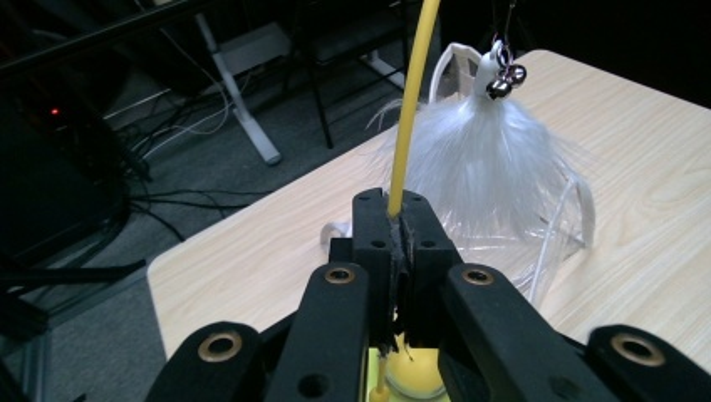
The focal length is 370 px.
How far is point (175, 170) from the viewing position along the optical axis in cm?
172.5

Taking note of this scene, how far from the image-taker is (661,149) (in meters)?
0.502

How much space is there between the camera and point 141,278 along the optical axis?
1303 millimetres

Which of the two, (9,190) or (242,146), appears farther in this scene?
(242,146)

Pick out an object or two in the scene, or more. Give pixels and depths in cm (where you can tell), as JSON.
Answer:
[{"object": "white feather tuft", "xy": [490, 158]}, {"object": "rod", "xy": [411, 108], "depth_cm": 9.4}]

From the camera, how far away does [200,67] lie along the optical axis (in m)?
1.881

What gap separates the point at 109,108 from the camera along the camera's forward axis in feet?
6.648

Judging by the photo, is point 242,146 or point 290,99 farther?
point 290,99

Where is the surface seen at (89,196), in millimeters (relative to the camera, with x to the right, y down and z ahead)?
(-1020, -18, 1385)

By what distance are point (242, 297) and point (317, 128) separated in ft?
4.538

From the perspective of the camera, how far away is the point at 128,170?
170.8 centimetres

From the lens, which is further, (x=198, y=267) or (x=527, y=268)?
(x=198, y=267)

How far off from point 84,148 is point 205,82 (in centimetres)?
71.5

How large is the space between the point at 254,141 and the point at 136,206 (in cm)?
58.5

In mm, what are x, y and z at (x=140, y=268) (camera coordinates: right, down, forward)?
(-796, 249, 1336)

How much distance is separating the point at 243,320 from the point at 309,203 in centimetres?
19.0

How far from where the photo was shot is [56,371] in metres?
1.128

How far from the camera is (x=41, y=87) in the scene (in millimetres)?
1428
